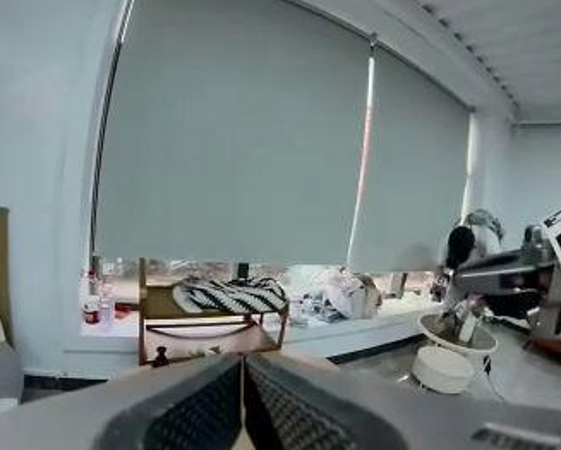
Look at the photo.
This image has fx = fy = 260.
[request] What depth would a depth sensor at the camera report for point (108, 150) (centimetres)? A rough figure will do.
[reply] approx. 114cm
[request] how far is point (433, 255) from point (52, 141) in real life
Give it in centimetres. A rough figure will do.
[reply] approx. 320cm
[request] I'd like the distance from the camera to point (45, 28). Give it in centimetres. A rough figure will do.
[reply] approx. 73cm
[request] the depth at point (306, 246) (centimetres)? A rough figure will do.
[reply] approx. 179cm
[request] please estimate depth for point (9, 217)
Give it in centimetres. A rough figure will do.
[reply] approx. 79cm
